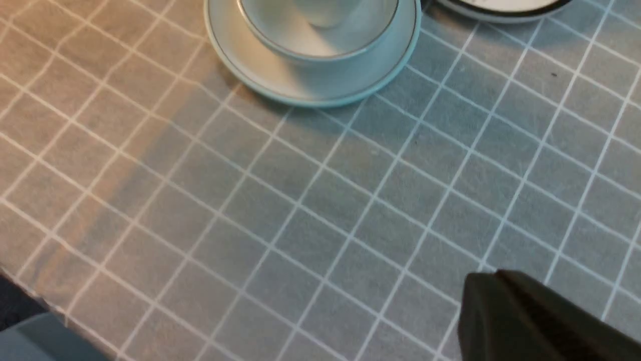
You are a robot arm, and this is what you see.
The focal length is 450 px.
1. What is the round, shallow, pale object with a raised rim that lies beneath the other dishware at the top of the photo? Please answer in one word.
Plate
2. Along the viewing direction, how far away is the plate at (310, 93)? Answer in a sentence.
In this image, the depth of the plate at (310, 93) is roughly 14 inches.
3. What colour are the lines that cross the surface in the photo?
The lines are white.
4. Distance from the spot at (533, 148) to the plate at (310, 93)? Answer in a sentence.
The distance separating the plate at (310, 93) and the spot at (533, 148) is roughly 7 inches.
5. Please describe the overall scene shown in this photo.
The photo shows a grey surface patterned with a grid of pale lines, viewed from above. Pale, round dishware is stacked near the top edge, and part of another light item with a dark rim is visible at the upper right. Dark, blurred shapes intrude at the lower corners, and warm light falls across the left side.
